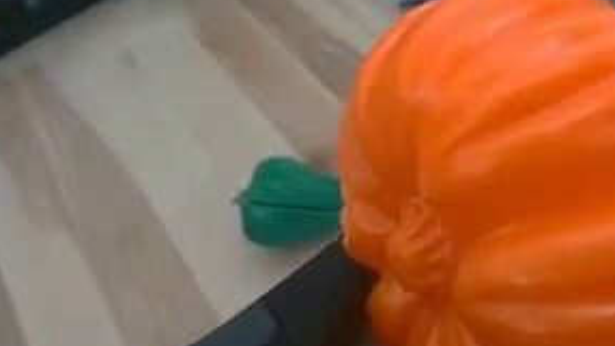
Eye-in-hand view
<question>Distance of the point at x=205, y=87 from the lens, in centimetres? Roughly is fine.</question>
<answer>51</answer>
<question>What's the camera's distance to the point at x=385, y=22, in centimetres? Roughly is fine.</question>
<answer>49</answer>
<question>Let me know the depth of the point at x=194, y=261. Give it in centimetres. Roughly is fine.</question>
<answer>42</answer>
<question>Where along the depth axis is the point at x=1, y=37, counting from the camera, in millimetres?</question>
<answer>597</answer>
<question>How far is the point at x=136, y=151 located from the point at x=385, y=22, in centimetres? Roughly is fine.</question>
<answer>19</answer>
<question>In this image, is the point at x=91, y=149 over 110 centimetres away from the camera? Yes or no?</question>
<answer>No</answer>
